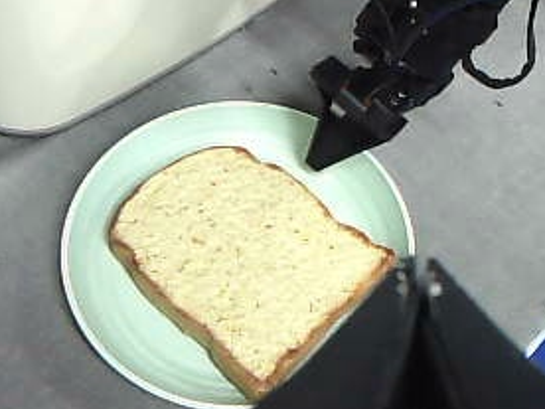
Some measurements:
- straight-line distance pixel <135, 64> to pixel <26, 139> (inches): 3.2
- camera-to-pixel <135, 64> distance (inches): 22.3
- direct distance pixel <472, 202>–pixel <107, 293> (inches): 9.3
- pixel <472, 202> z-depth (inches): 23.2
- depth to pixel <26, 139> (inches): 23.0
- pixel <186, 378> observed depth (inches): 19.9
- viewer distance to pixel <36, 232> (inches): 21.8
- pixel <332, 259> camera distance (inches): 21.5
